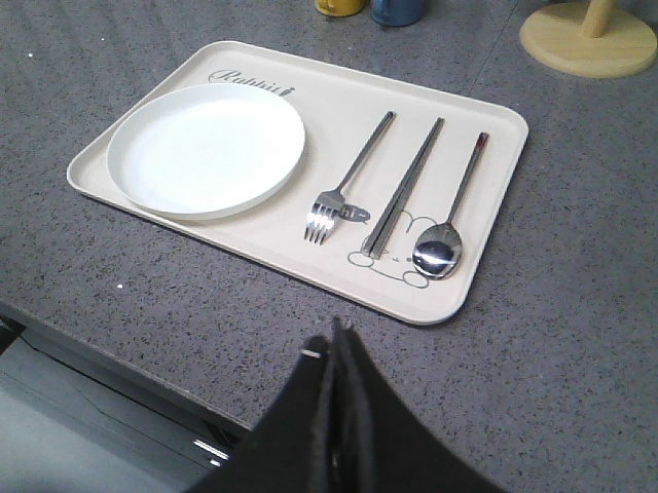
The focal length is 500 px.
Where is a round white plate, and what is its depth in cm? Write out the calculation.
Position in the image: (209, 149)
Endpoints: (108, 168), (303, 135)
Apparent size = sqrt((303 - 108)**2 + (168 - 135)**2) = 198 px
Real size ~ 18.2 cm
Depth = focal length * real size / apparent size = 500 * 18.2 / 198 = 46.0 cm
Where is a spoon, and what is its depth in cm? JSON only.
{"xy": [437, 249], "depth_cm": 39.7}
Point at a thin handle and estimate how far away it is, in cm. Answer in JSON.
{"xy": [480, 143], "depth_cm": 48.4}
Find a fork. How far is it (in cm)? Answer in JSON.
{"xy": [330, 202], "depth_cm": 42.8}
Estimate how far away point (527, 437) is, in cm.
31.7
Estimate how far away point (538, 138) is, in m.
0.493
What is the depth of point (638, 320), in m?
0.364
